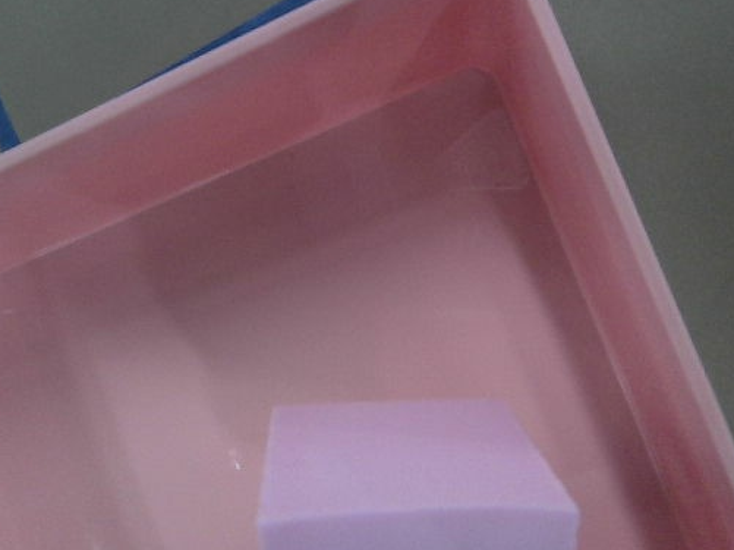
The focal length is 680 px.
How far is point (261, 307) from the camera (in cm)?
27.5
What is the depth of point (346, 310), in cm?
26.8
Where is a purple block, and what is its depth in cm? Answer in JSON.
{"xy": [434, 487], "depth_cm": 12.6}
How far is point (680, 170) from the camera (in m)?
0.243
